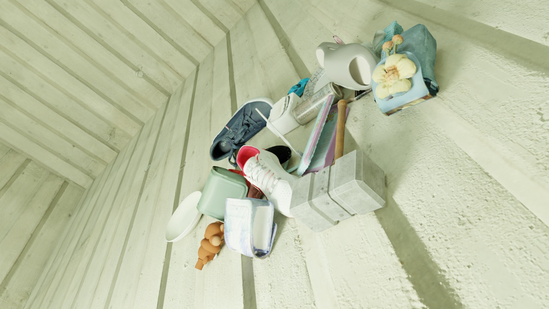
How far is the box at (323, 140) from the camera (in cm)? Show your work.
Edge pixels: (336, 104), (311, 172)
True size across the view ~ 17.0 cm
Size in pixels = sqrt((336 - 311)**2 + (172 - 104)**2) = 72 px
Focal length ~ 390 px
Depth = focal length * true size / size in pixels = 390 * 17.0 / 72 = 92.1 cm
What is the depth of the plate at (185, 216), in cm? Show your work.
Edge pixels: (201, 193), (167, 241)
True size across the view ~ 18.7 cm
Size in pixels = sqrt((201 - 167)**2 + (241 - 193)**2) = 59 px
Depth = focal length * true size / size in pixels = 390 * 18.7 / 59 = 123.6 cm
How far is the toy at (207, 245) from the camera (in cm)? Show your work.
Edge pixels: (220, 221), (200, 270)
True size across the view ~ 13.2 cm
Size in pixels = sqrt((220 - 200)**2 + (270 - 221)**2) = 53 px
Depth = focal length * true size / size in pixels = 390 * 13.2 / 53 = 97.1 cm
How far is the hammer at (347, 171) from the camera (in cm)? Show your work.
Edge pixels: (339, 101), (339, 221)
True size across the view ~ 24.4 cm
Size in pixels = 221 - 101 = 120 px
Depth = focal length * true size / size in pixels = 390 * 24.4 / 120 = 79.3 cm
